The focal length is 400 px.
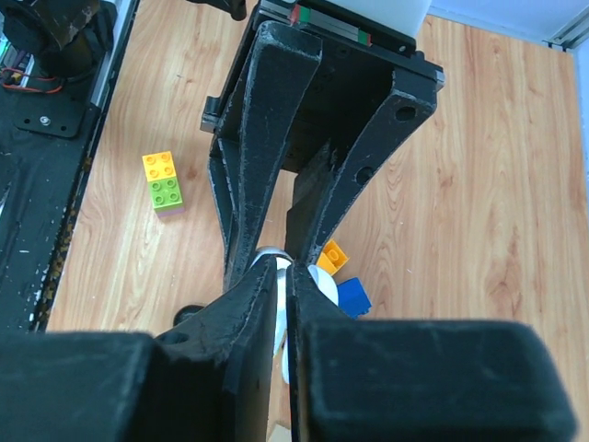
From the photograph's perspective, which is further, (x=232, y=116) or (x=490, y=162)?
(x=490, y=162)

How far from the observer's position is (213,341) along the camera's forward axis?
2.92 inches

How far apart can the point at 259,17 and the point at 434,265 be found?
457mm

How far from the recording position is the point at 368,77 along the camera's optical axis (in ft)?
0.48

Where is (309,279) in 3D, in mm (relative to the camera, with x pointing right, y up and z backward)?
(5, -17, -118)

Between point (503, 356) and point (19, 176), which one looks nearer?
point (503, 356)

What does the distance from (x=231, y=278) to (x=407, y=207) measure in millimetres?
404

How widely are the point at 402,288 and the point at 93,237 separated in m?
0.38

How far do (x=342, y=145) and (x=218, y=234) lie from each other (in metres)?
0.33

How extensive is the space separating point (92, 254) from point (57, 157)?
124mm

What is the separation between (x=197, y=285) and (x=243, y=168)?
32.8 cm

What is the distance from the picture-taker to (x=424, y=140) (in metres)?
0.57

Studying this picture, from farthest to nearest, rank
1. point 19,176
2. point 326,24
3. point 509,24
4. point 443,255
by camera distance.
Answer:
point 509,24 > point 443,255 > point 19,176 > point 326,24

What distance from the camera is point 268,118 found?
0.15 metres

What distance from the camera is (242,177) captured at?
16.1 centimetres

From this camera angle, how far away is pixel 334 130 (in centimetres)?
18.1

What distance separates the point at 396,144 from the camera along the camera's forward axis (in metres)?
0.16

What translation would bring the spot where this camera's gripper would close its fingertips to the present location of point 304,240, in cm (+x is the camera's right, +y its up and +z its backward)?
(0.9, 0.8, -3.2)

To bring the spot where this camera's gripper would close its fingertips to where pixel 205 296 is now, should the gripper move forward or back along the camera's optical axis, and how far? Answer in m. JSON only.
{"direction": "forward", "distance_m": 0.308}

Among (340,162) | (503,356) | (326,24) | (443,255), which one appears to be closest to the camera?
(503,356)

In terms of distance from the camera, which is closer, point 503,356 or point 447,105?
point 503,356

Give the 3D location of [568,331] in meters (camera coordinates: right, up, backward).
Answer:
(0.381, -0.153, -0.542)

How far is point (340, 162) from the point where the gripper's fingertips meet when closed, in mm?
52

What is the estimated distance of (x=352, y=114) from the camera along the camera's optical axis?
168 millimetres

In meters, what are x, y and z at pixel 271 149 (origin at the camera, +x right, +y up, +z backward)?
(-0.009, 0.028, -0.155)

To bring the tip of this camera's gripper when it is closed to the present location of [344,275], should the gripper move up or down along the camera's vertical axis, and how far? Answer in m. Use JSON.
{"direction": "down", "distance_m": 0.052}

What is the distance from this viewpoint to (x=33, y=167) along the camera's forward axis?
1.480 feet
